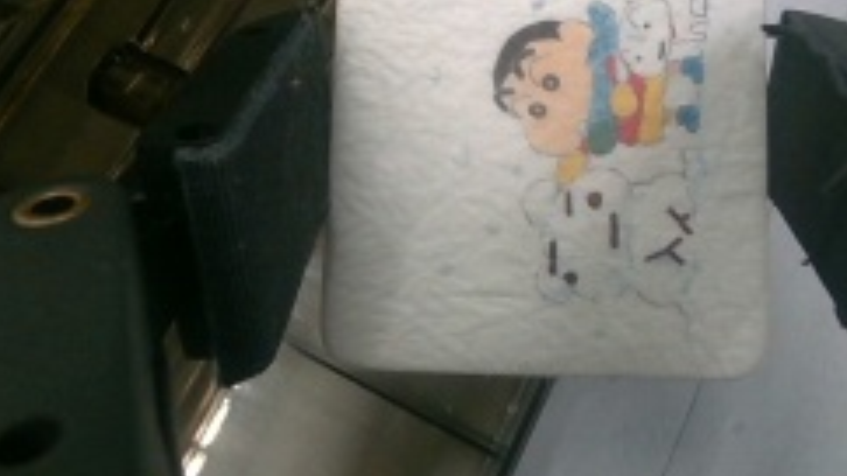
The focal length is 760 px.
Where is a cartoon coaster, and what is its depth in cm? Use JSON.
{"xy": [544, 229], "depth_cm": 8.9}
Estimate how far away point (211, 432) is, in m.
0.14
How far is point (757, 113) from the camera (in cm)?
9.1
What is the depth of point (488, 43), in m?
0.09
